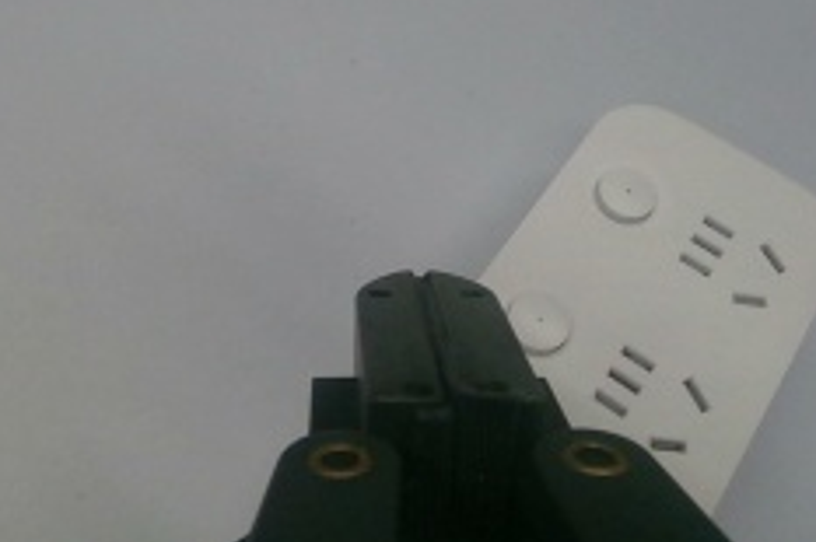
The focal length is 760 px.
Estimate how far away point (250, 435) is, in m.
0.185
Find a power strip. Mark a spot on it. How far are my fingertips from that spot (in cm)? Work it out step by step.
Where the fingertips would meet: at (395, 330), depth ≈ 11.2 cm
Power strip: at (688, 295), depth ≈ 17.1 cm
Forward = object depth - fingertip depth = 17.1 - 11.2 = 5.9 cm
Right of the fingertips ≈ 7.1 cm
Down from the fingertips ≈ -0.4 cm
Distance = sqrt(forward^2 + right^2 + down^2) = sqrt(5.9^2 + 7.1^2 + (-0.4)^2) = 9.2 cm
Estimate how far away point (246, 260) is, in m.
0.204
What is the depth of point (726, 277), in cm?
17.3
